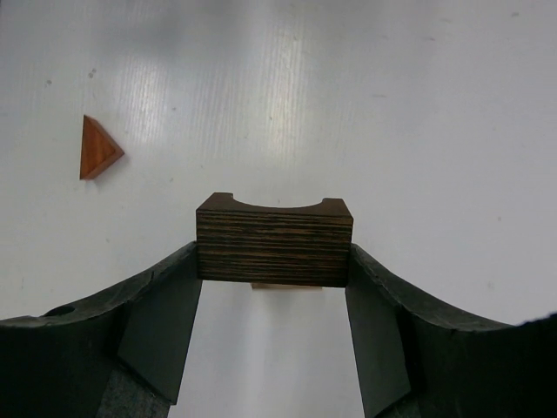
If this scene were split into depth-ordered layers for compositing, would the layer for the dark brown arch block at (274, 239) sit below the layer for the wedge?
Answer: no
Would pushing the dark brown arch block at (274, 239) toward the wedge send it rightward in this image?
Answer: no
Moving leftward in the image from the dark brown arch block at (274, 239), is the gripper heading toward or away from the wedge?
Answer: toward
